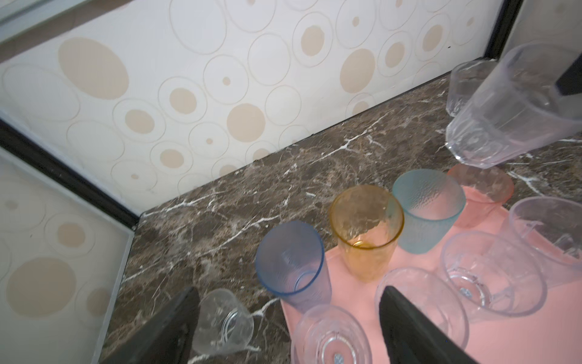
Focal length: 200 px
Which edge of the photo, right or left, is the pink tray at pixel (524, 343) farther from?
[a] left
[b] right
a
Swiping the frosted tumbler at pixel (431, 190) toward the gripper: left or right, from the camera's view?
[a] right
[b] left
b
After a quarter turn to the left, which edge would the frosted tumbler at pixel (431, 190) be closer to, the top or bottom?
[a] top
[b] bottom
a
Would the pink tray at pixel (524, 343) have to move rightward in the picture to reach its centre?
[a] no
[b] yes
a
